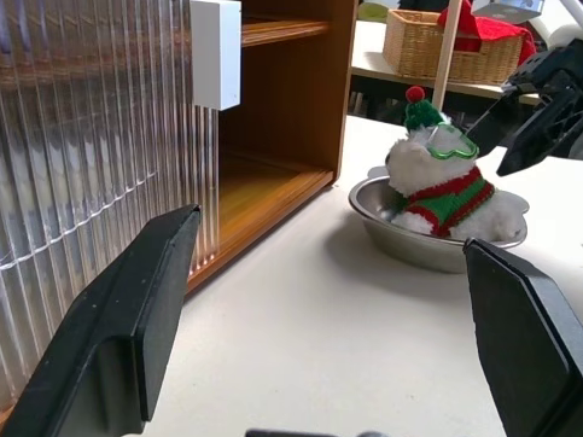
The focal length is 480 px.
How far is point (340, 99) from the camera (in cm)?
46.9
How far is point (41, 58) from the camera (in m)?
0.193
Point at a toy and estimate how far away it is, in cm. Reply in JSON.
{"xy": [433, 170], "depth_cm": 36.6}
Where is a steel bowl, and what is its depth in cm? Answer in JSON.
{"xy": [374, 200], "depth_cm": 42.3}
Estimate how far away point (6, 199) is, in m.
0.197
